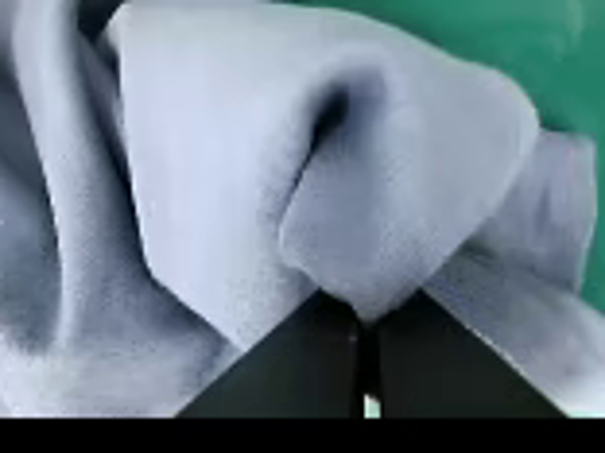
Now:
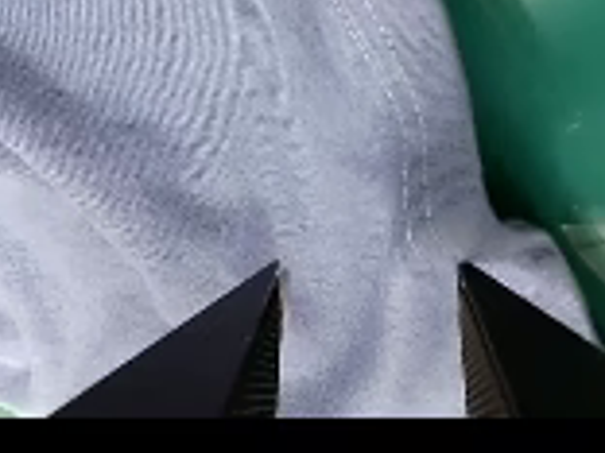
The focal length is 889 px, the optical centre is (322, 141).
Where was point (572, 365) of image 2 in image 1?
on the gripper
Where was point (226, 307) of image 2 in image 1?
on the gripper
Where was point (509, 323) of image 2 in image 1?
on the gripper
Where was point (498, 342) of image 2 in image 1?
on the gripper
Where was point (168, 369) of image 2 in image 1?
on the gripper
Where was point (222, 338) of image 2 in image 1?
on the gripper
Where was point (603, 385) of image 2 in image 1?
on the gripper
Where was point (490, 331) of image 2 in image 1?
on the gripper
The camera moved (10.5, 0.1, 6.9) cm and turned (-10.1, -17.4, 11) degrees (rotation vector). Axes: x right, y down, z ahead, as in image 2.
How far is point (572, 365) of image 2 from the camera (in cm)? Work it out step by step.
In image 1: it moves with the camera, so can't triangulate
Depth: about 14.0 cm
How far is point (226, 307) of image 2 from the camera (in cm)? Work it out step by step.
In image 1: it moves with the camera, so can't triangulate
Depth: about 17.0 cm
